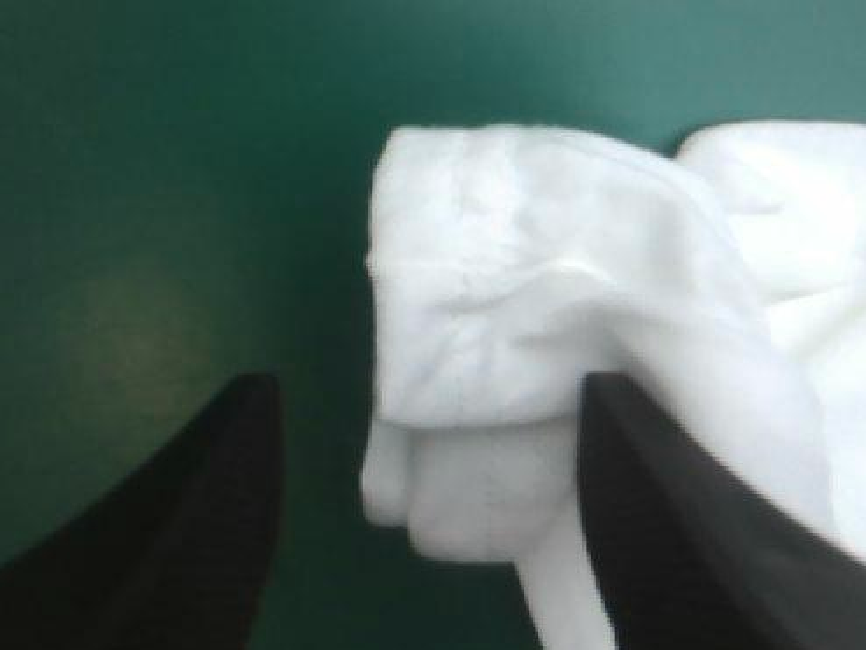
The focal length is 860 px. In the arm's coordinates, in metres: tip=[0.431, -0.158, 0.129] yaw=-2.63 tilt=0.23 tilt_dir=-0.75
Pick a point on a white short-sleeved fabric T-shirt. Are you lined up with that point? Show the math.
White short-sleeved fabric T-shirt: at (540, 339)
Going straight down, the gripper lands at: (441, 419)
Gap right in the image ≈ 0.014 m
Gap up in the image ≈ 0.011 m
Image right, in the arm's axes = (cos(yaw), sin(yaw)) = (cos(-2.63), sin(-2.63)) = (-0.872, -0.490)
Image up, in the arm's axes = (-sin(yaw), cos(yaw)) = (0.490, -0.872)
Move = gap right × image right + gap up × image up = 0.014 × (-0.872, -0.490) + 0.011 × (0.490, -0.872) = (-0.007, -0.016) m
New position = tip + move = (0.431, -0.158) + (-0.007, -0.016) = (0.424, -0.174) m
Distance to move = √((-0.007)² + (-0.016)²) = 0.017 m
Lined up (within 0.02 m)? 0.017 < 0.02, so yes
